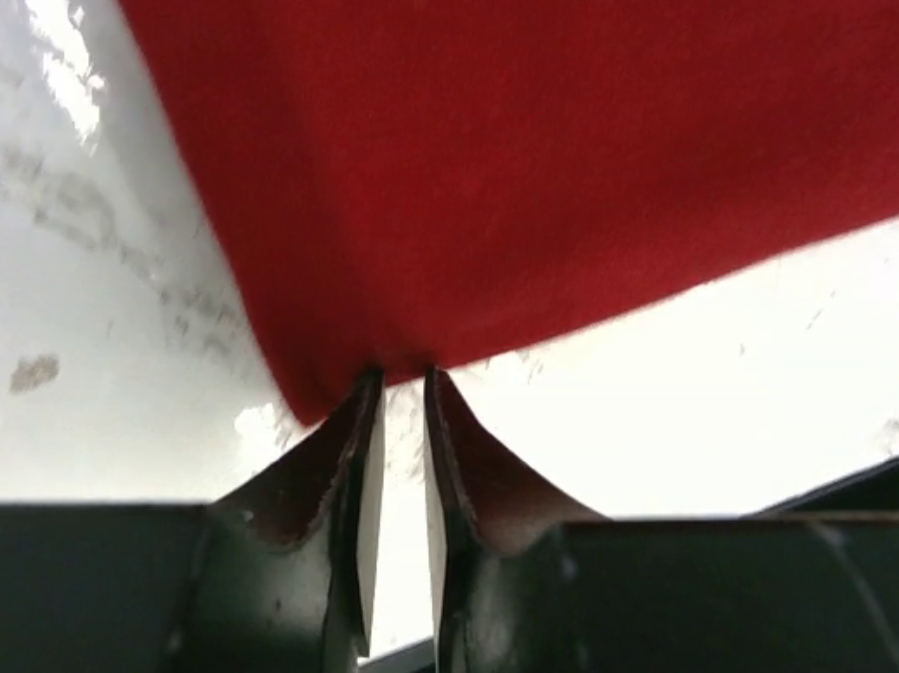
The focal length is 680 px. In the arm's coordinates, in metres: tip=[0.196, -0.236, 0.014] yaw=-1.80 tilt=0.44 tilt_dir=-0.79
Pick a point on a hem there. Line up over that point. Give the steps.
Hem there: pixel (401, 375)
Going straight down, the gripper lands at: (396, 381)
Error right in the picture ≈ 0.001 m
Error up in the picture ≈ 0.001 m
Picture right, in the arm's axes = (cos(yaw), sin(yaw)) = (cos(-1.80), sin(-1.80)) = (-0.227, -0.974)
Picture up, in the arm's axes = (-sin(yaw), cos(yaw)) = (0.974, -0.227)
Move = error right * picture right + error up * picture up = 0.001 * (-0.227, -0.974) + 0.001 * (0.974, -0.227) = (0.001, -0.001) m
New position = tip + move = (0.196, -0.236) + (0.001, -0.001) = (0.197, -0.237) m
Distance to move = sqrt(0.001^2 + (-0.001)^2) = 0.001 m
Already lined up (within 0.02 m)? 0.001 < 0.02, so yes
